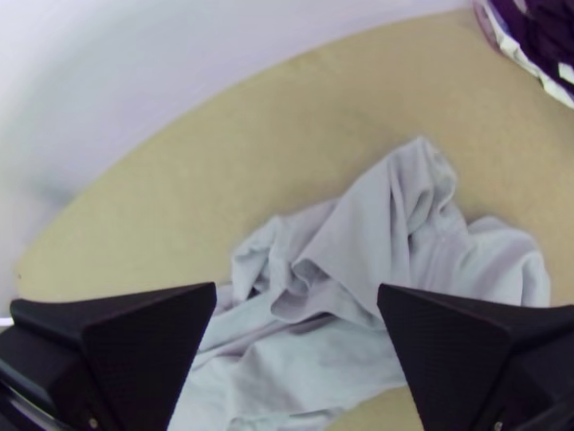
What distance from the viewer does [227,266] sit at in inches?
10.55

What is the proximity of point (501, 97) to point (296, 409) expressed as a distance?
47.3 centimetres

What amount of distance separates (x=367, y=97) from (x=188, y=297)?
0.963 feet

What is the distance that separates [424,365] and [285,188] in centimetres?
22.6

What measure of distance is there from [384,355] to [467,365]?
21.3 centimetres

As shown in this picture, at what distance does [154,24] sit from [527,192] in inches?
20.08

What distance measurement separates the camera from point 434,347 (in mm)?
65

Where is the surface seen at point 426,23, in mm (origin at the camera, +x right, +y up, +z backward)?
(215, 304, -313)

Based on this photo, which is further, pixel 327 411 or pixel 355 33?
pixel 355 33

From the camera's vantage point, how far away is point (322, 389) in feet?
0.76

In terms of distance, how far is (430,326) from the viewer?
6.9cm

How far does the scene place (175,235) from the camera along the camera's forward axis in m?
0.28

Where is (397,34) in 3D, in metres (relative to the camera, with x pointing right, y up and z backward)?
(0.156, 0.262, -0.310)

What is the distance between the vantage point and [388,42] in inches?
12.12

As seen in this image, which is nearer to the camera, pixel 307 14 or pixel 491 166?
pixel 491 166

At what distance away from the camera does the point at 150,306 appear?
0.06 m

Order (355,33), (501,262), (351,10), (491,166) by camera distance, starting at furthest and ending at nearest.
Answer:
(351,10) → (355,33) → (491,166) → (501,262)

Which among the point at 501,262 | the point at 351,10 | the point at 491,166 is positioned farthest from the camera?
the point at 351,10

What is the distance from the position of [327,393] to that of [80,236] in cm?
35.7

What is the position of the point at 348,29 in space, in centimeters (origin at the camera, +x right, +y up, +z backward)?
(10.6, 32.9, -39.7)

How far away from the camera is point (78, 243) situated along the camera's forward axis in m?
0.29

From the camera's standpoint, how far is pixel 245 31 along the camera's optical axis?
1.081 feet

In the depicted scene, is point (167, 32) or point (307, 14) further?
point (307, 14)
